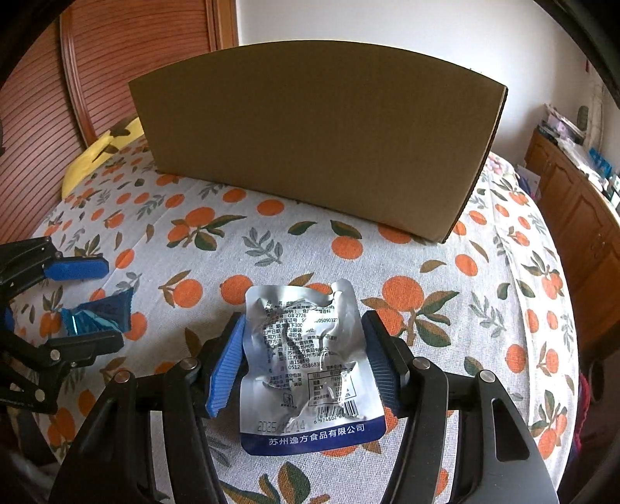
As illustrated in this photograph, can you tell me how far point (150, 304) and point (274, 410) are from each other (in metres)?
0.105

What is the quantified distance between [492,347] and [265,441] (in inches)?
5.44

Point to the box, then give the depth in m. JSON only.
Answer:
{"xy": [318, 131], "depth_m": 0.132}

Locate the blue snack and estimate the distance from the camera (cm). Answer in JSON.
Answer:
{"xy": [103, 312], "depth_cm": 12.1}

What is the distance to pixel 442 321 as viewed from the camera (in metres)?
0.121

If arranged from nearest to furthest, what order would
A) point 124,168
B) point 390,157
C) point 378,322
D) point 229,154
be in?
point 378,322 → point 390,157 → point 229,154 → point 124,168

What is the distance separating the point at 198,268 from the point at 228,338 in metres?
0.075

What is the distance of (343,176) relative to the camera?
0.496 ft

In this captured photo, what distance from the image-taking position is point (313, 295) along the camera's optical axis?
11.9 cm

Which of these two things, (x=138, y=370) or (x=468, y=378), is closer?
(x=468, y=378)

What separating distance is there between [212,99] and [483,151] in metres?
0.178

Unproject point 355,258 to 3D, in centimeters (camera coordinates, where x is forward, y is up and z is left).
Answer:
(15.2, -0.1, -3.3)

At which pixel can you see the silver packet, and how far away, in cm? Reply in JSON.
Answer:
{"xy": [310, 360], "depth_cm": 9.6}

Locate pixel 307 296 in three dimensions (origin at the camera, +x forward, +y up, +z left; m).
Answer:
(0.119, -0.020, -0.002)

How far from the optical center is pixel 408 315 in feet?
0.413

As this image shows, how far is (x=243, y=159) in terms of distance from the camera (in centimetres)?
17.4

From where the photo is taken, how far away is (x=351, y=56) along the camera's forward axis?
3.44 inches

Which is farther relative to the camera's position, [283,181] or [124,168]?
[124,168]

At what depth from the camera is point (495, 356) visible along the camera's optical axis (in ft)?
0.334

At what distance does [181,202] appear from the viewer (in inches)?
7.67
